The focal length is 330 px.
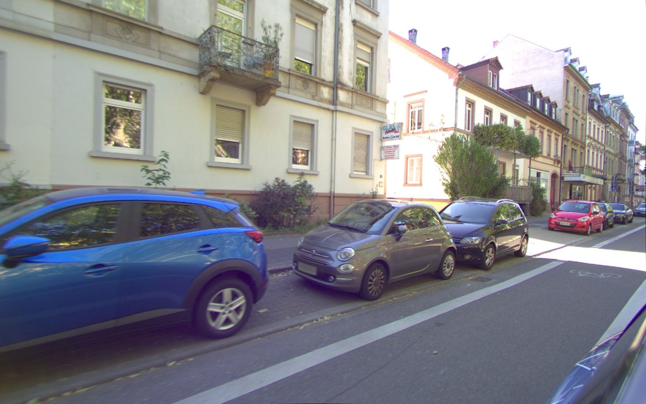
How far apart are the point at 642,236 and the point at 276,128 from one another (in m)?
16.1

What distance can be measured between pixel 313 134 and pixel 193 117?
4556 mm

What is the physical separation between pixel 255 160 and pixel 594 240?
13.4 meters

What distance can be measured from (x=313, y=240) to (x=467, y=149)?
1503 centimetres

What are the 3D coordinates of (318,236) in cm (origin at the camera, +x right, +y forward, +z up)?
(0, 555, -61)

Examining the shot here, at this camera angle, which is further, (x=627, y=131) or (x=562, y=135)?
(x=627, y=131)

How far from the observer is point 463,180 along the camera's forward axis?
18802 millimetres

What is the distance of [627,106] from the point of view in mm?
54657

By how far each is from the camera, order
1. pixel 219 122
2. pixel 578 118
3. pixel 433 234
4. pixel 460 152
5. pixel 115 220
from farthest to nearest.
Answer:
pixel 578 118, pixel 460 152, pixel 219 122, pixel 433 234, pixel 115 220

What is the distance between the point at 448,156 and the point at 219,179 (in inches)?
554

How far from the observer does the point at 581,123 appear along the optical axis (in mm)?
38116

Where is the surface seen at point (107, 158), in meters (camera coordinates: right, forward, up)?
(-5.27, 8.35, 0.95)

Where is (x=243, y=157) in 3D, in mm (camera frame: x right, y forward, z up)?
(-2424, 10825, 1268)

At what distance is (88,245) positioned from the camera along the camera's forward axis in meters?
2.87

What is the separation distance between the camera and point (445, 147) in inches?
763

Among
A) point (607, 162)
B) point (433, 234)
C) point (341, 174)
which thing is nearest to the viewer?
point (433, 234)

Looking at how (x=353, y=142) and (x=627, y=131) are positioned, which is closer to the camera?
(x=353, y=142)

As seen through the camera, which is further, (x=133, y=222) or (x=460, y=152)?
(x=460, y=152)

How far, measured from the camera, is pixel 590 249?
10.6 meters

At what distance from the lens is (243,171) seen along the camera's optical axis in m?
10.8

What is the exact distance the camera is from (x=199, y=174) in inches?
389

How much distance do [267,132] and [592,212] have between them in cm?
1525

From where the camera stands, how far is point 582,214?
50.2 ft
